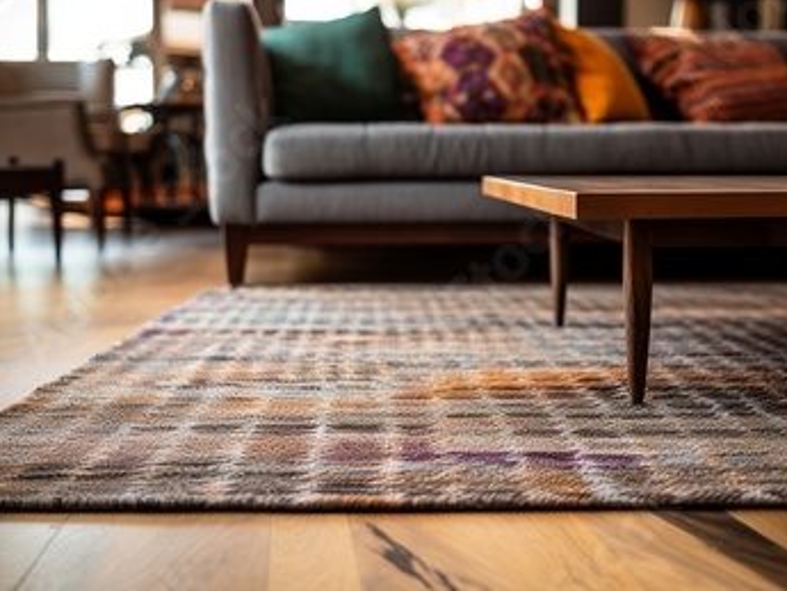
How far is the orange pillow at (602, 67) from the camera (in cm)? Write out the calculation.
Edges: (556, 23), (649, 119)
True size ≈ 38.9 cm
Size in the image = sqrt((649 - 556)^2 + (119 - 23)^2) = 134 px
Focal length ≈ 1190 px
Distance = focal length * true size / size in the image = 1190 * 38.9 / 134 = 345.5 cm
